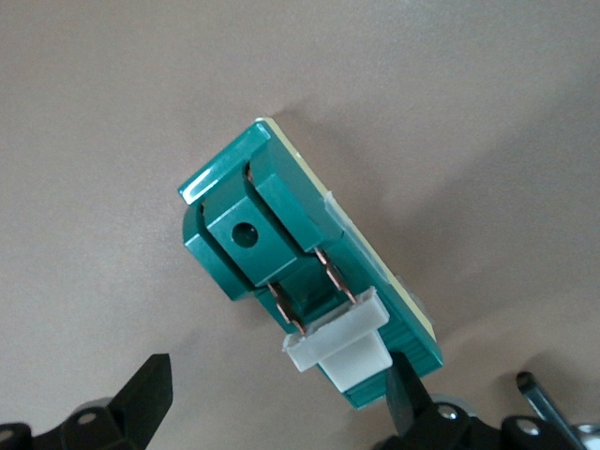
Of the point at (247, 327) and the point at (388, 96), the one farther from the camera is the point at (247, 327).
From where the picture was taken, the point at (264, 331) is about 7.1 inches away.
The camera is separated from the point at (378, 265) by 5.6 inches.
The difference in camera distance, the point at (64, 93) minus the point at (454, 71), is 0.9 inches.
